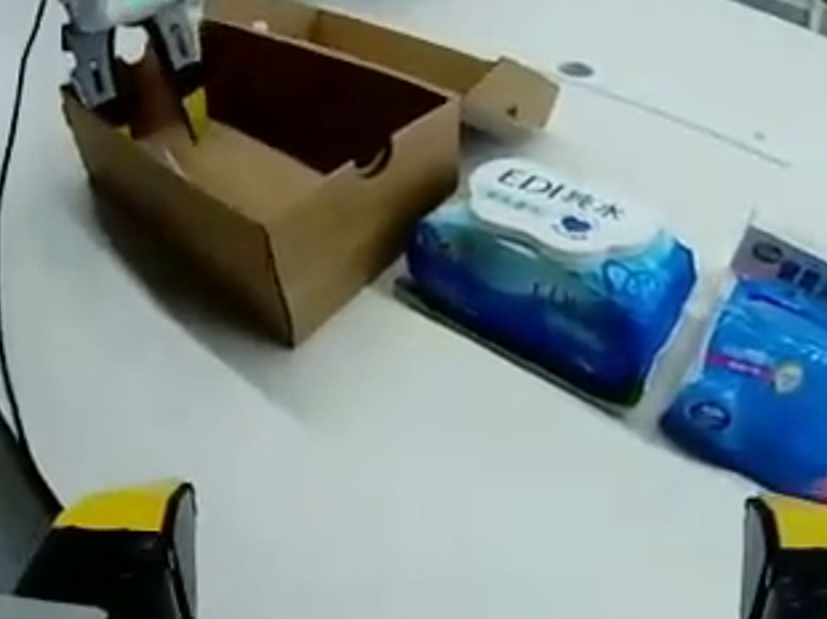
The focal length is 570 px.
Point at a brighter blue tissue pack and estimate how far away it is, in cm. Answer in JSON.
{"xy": [542, 262], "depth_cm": 27.6}
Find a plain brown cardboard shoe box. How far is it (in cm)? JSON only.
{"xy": [324, 156], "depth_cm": 42.5}
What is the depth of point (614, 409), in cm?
28.1
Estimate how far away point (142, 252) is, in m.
0.344
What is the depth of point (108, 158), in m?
0.338
